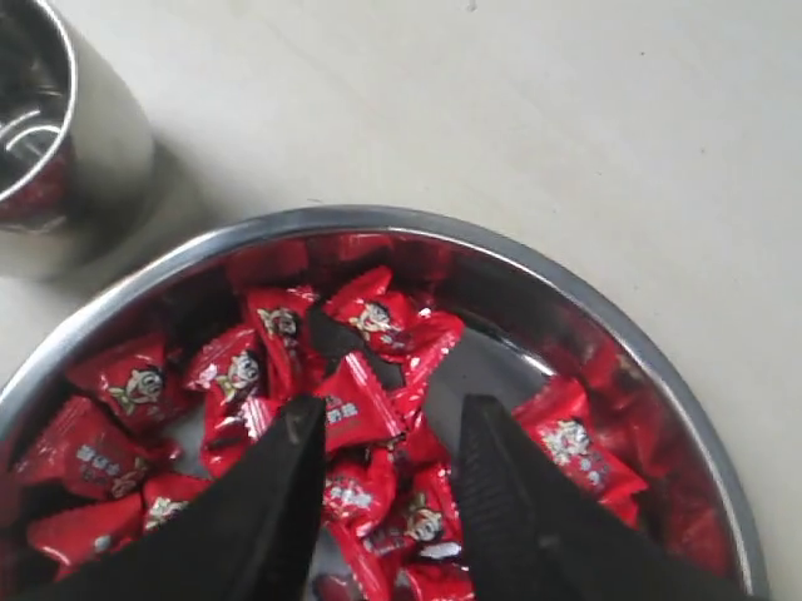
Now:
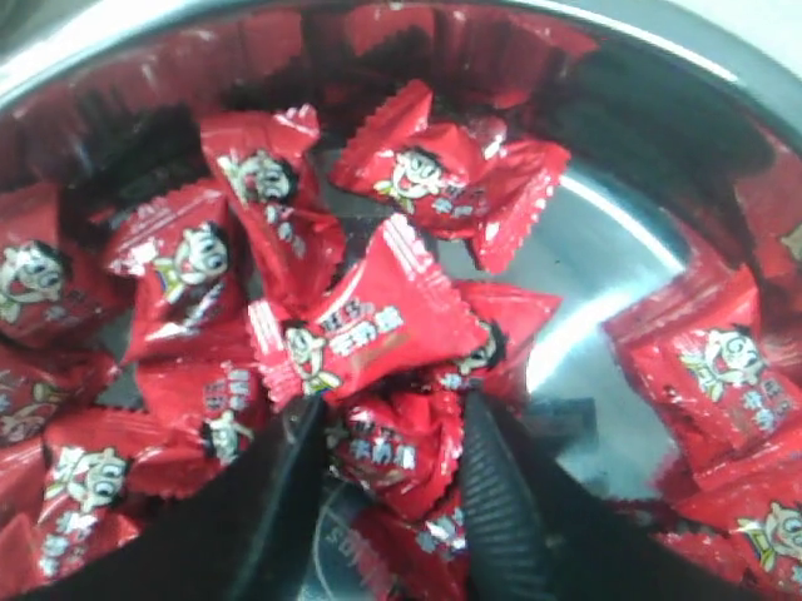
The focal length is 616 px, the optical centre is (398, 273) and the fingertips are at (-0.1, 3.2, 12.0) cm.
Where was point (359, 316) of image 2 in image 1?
[332, 406]
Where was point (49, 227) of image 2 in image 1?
[158, 357]
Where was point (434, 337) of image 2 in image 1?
[375, 422]
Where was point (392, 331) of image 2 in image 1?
[351, 416]
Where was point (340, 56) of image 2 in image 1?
[329, 257]
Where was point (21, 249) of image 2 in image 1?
[141, 370]
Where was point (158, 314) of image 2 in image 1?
[221, 410]
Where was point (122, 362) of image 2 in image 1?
[183, 447]
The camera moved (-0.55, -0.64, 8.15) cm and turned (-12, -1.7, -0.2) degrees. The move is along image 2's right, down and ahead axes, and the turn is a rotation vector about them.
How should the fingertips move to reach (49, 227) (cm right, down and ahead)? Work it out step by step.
Match in image 1: (158, 357)
Lens distortion: small
With the camera's turn undone = (158, 357) rotated by (12, 1.7, 0.2) degrees = (180, 226)
Shift in x = 180 - 49 = 131 px
Pixels from centre = 180 - 398 = -218 px
Depth = (focal length * move right - pixels from centre * move ahead) / shift = (616 * (-0.55) - (-218) * 8.15) / 131 = (-338.8 - (-1776.7)) / 131 = 1437.9 / 131 = 11.0 cm
Right of the camera = (x - centre x) * depth / focal length = (49 - 398) * 11.0 / 616 = -6.2 cm
Down from the camera = (y - centre y) * depth / focal length = (227 - 273) * 11.0 / 616 = -0.8 cm
From the fingertips = (right, down, depth) - fingertips = (-6.2, -0.8, 11.0) - (-0.1, 3.2, 12.0) = (-6.1, -4.0, -1.0) cm
Between the fingers? no
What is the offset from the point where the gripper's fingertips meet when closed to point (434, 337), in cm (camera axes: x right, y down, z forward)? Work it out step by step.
Match in image 1: (375, 422)
Lens distortion: small
With the camera's turn undone = (375, 422) rotated by (12, 1.7, 0.2) degrees = (393, 290)
Shift in y = 290 - 337 = -47 px
Pixels from centre = 290 - 273 = 17 px
Depth = (focal length * move down - pixels from centre * move ahead) / shift = (616 * (-0.64) - 17 * 8.15) / (-47) = (-394.24 - 138.55) / (-47) = -532.79 / (-47) = 11.3 cm
Right of the camera = (x - centre x) * depth / focal length = (434 - 398) * 11.3 / 616 = 0.7 cm
Down from the camera = (y - centre y) * depth / focal length = (337 - 273) * 11.3 / 616 = 1.2 cm
From the fingertips = (right, down, depth) - fingertips = (0.7, 1.2, 11.3) - (-0.1, 3.2, 12.0) = (0.8, -2.0, -0.7) cm
Between the fingers? no
